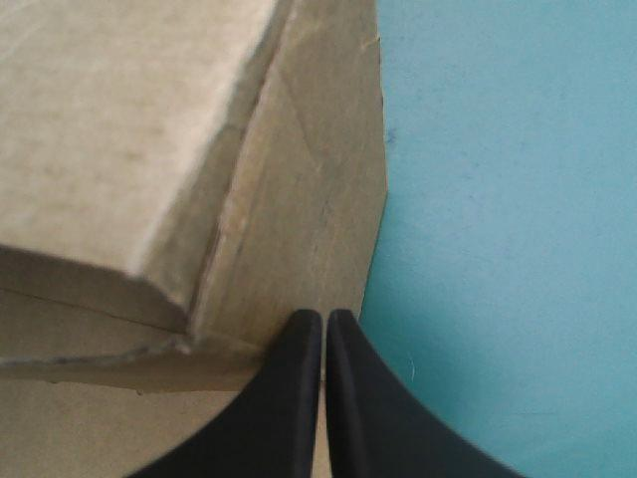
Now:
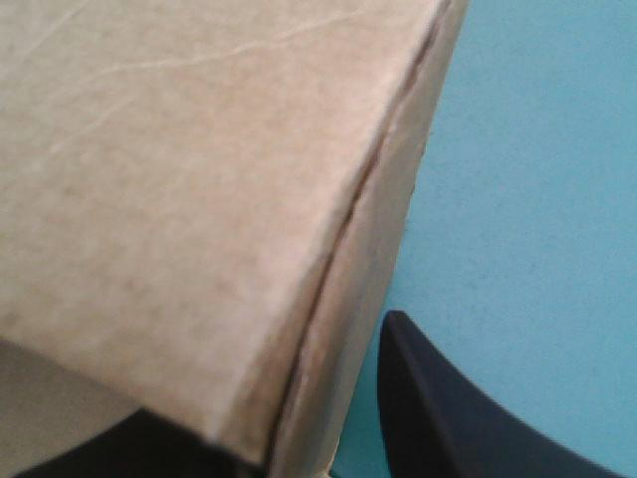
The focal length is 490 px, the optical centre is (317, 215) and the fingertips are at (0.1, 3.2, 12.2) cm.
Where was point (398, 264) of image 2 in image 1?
[390, 174]
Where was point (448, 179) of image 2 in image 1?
[426, 81]
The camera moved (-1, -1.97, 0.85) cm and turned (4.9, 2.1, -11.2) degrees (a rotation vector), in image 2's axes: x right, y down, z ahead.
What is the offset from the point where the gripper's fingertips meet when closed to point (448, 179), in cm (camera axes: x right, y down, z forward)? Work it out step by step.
Match in image 1: (426, 81)
Lens distortion: small
With the camera's turn undone = (426, 81) rotated by (-4.9, -2.1, 11.2) degrees = (425, 147)
Parallax in y = 147 - 179 = -32 px
Pixels from centre = 147 - 215 = -68 px
Depth = (focal length * move down - pixels from centre * move ahead) / parallax = (490 * (-1.97) - (-68) * 0.85) / (-32) = (-965.3 - (-57.8)) / (-32) = -907.5 / (-32) = 28.4 cm
Right of the camera = (x - centre x) * depth / focal length = (448 - 317) * 28.4 / 490 = 7.6 cm
Down from the camera = (y - centre y) * depth / focal length = (179 - 215) * 28.4 / 490 = -2.1 cm
From the fingertips = (right, down, depth) - fingertips = (7.6, -2.1, 28.4) - (0.1, 3.2, 12.2) = (7.5, -5.3, 16.2) cm
Between the fingers? no
